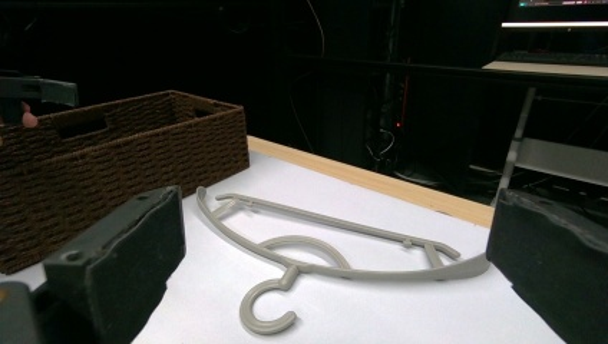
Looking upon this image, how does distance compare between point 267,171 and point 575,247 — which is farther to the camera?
point 267,171

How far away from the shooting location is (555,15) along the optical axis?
3.818ft

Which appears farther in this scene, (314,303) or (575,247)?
(314,303)

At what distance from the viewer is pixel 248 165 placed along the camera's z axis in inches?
24.01

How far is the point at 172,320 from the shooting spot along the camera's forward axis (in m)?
0.310

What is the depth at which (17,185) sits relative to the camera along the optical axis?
35.0 cm

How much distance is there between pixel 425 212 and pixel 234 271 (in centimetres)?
27.9

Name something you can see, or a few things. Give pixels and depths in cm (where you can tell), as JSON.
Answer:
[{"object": "hanger", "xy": [323, 251]}, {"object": "basket", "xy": [108, 159], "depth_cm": 41.2}]

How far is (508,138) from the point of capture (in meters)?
1.713

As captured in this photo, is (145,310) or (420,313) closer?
(145,310)

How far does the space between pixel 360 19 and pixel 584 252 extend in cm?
143.3

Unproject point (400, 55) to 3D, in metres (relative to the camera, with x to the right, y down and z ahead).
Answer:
(0.506, -0.607, 1.616)

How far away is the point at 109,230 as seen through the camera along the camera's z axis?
6.8 centimetres

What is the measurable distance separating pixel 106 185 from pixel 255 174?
24.4 centimetres

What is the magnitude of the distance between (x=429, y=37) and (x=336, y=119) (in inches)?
23.25

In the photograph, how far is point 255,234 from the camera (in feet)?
1.406

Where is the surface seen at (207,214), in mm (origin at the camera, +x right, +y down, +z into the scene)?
(-143, 63, 461)

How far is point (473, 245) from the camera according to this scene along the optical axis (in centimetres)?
38.6
